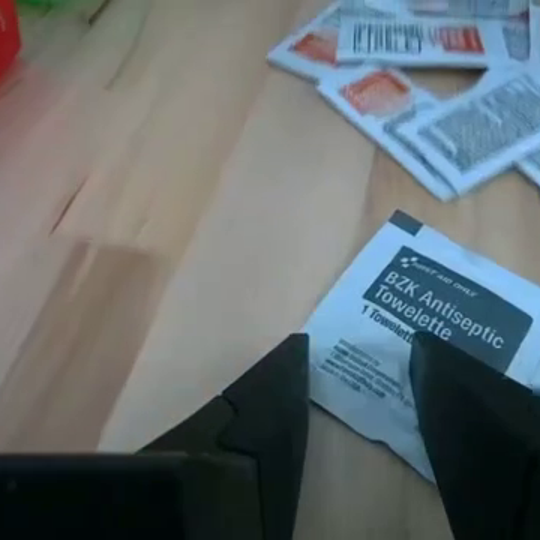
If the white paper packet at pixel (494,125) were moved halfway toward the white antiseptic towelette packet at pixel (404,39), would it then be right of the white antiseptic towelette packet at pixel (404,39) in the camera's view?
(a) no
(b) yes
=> b
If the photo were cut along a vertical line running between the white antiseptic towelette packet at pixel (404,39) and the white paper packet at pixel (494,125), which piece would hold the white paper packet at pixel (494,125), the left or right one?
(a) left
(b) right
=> b
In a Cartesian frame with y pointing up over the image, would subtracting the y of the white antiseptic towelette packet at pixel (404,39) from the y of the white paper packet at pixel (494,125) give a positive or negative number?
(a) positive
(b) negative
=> b
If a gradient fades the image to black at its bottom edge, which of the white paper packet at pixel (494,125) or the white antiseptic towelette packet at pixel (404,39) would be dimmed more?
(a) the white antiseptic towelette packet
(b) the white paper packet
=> b
